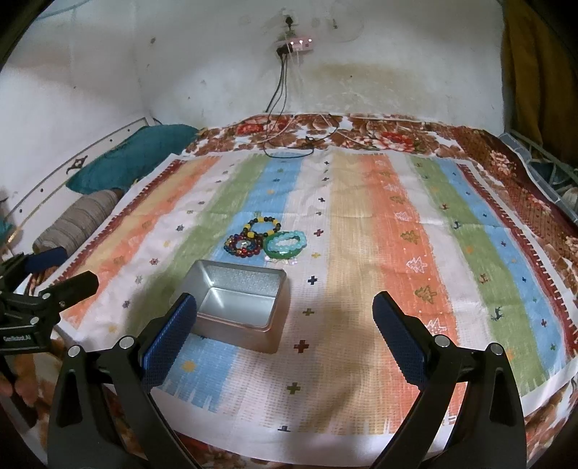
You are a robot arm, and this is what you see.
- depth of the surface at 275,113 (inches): 39
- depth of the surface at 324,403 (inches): 8
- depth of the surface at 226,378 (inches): 9
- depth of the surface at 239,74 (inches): 35
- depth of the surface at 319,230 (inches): 17
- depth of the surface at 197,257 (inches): 16
